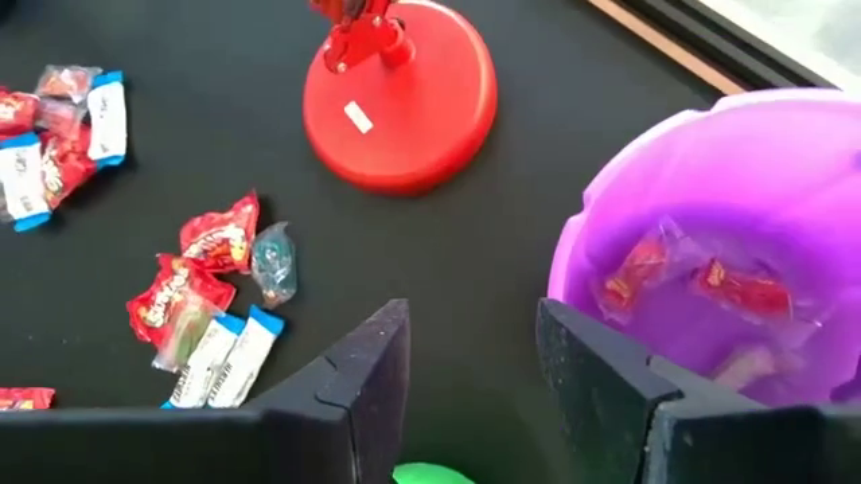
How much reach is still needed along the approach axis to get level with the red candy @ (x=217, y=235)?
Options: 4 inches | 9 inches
9 inches
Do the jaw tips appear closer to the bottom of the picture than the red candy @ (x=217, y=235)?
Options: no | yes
yes
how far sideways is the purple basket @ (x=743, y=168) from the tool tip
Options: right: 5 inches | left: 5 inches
right: 5 inches
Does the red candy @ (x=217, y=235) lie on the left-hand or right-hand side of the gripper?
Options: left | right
left
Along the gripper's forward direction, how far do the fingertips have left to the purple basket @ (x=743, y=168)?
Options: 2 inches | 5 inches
5 inches
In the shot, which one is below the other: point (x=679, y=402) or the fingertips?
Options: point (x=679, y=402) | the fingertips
point (x=679, y=402)
